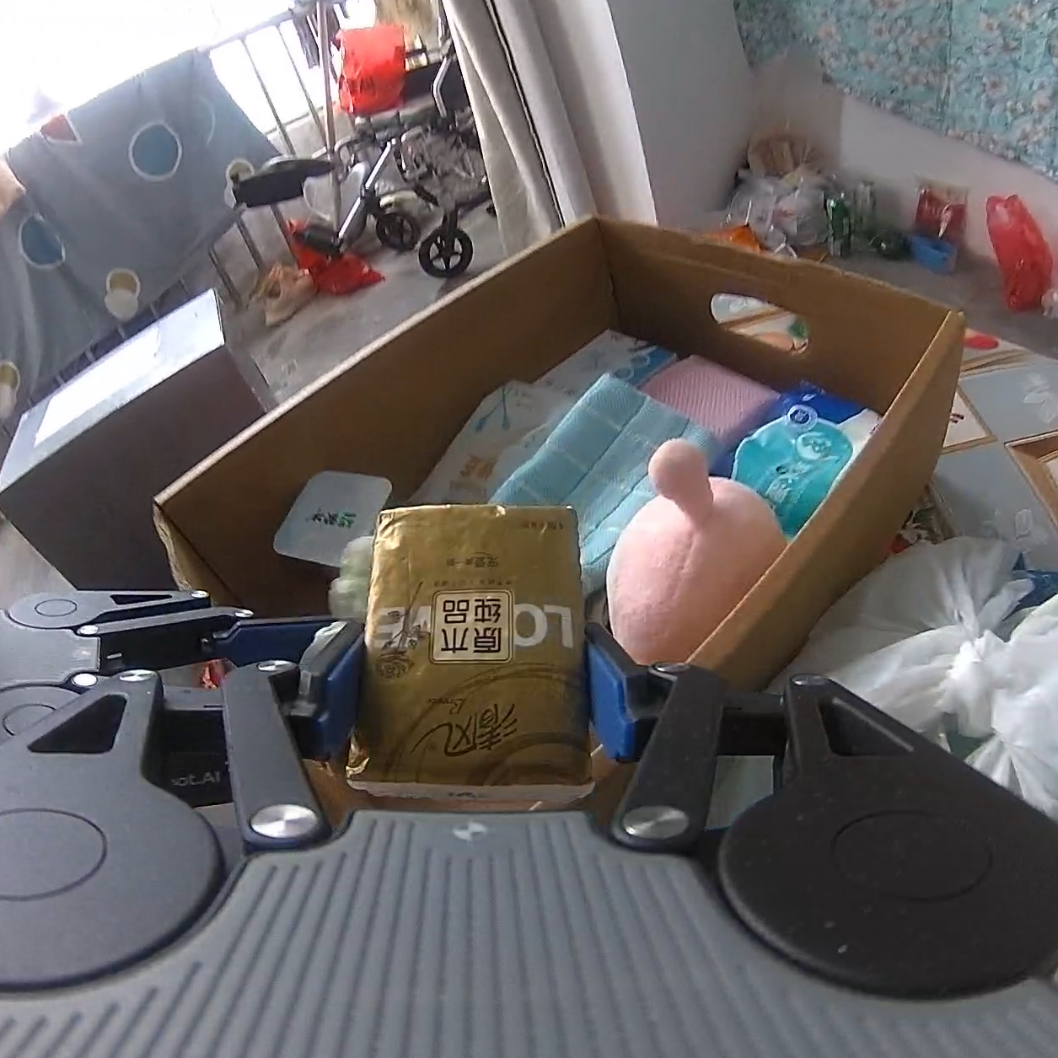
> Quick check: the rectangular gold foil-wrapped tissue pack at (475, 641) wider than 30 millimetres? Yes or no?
Yes
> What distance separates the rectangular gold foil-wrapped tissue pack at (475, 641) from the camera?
Approximately 120 millimetres
